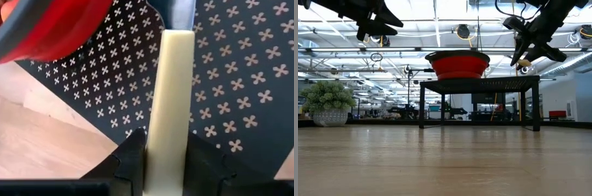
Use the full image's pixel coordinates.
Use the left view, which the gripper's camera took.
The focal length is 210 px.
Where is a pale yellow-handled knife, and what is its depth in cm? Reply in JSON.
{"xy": [170, 93], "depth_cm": 8.7}
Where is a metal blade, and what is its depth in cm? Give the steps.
Location: (180, 2)
Edge pixels: (153, 6), (194, 6)
Size in the image = 194 - 153 = 41 px
Physical size ≈ 2.0 cm
Depth = focal length · physical size / size in the image = 210 · 2.0 / 41 = 10.2 cm
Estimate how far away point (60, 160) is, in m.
0.377
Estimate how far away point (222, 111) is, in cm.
12.6
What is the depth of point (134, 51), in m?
0.163
